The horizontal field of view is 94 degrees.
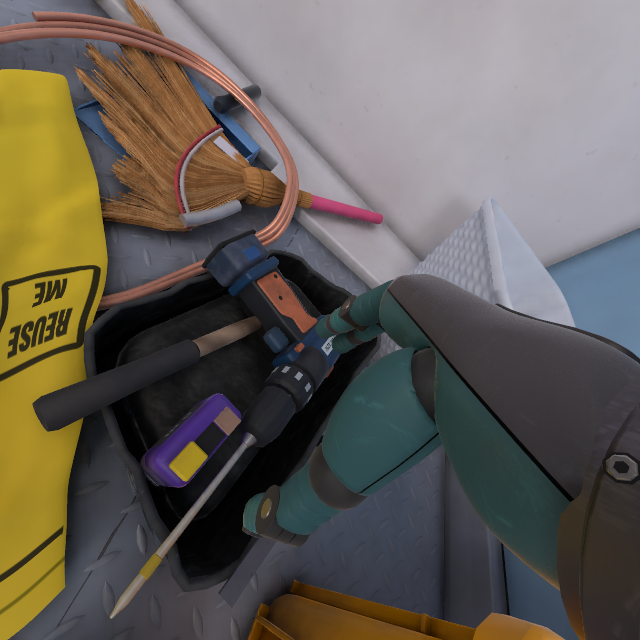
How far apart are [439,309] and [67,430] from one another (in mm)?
304

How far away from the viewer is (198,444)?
22.6 centimetres

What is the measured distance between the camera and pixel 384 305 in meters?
0.118

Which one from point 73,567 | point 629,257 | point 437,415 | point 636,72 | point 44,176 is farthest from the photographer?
point 629,257

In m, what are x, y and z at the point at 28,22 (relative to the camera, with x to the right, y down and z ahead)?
(-0.387, -0.395, 0.392)

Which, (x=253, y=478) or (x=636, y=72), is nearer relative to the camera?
(x=253, y=478)

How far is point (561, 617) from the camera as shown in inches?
15.33

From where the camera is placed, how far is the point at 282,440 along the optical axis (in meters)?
0.344

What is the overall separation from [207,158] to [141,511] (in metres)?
0.456

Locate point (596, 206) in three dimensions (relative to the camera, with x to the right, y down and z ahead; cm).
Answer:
(57.7, -23.7, 61.5)

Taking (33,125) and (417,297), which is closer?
(417,297)

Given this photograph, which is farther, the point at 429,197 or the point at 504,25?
the point at 429,197

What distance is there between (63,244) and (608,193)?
0.910m

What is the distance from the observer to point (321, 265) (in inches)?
23.22

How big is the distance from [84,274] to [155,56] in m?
0.396

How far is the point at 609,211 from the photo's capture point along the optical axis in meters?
0.616

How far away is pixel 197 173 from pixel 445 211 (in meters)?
0.559

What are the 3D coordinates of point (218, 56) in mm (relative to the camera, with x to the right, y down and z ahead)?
(-200, -519, 582)

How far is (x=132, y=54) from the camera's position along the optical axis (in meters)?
0.435

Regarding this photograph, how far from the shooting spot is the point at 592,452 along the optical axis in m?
0.044

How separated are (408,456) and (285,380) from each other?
222 mm

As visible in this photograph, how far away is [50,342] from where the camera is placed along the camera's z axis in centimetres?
25.5

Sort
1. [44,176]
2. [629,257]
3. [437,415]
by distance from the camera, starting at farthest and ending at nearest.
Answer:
1. [629,257]
2. [44,176]
3. [437,415]
